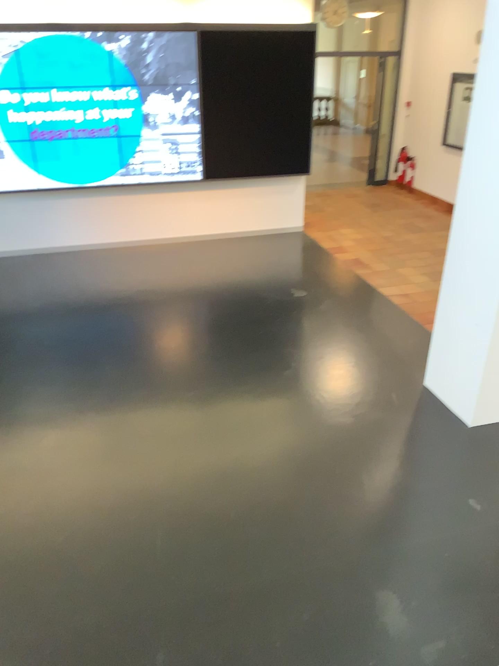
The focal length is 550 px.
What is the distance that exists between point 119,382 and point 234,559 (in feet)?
6.65

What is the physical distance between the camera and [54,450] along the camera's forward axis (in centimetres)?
378

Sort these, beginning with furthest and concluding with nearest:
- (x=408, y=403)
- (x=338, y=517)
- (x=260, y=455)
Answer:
1. (x=408, y=403)
2. (x=260, y=455)
3. (x=338, y=517)

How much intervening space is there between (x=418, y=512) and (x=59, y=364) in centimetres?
315

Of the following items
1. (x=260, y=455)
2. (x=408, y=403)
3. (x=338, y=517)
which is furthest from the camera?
(x=408, y=403)

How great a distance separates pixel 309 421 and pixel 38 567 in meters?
2.03

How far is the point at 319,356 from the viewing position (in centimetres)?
491

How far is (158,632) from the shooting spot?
260 cm

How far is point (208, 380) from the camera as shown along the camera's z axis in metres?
4.61

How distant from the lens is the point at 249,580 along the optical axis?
286 cm

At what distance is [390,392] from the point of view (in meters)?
4.40

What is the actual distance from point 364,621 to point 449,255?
8.33 feet

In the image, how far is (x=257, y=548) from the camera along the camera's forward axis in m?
3.04

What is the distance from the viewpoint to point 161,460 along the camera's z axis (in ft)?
12.1

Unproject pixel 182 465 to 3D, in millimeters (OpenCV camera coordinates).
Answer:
(-439, 923, 3652)

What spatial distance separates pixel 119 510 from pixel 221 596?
85 centimetres

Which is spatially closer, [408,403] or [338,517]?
[338,517]

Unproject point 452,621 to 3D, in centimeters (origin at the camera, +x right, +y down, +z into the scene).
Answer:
(98, 142, 266)

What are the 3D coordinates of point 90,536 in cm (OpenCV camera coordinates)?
(-89, 118, 312)

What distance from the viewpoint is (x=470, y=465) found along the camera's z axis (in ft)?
12.0

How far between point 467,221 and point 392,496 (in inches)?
76.2
